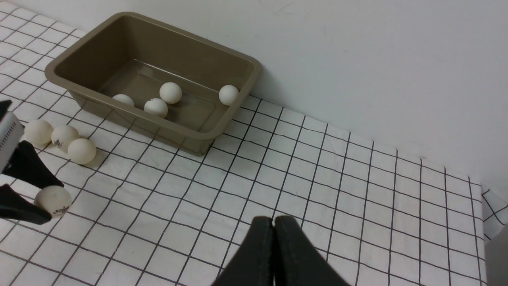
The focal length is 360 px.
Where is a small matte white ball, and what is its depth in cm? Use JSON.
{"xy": [170, 91], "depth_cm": 65.9}
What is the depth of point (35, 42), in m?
0.735
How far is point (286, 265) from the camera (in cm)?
8.7
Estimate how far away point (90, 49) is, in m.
0.639
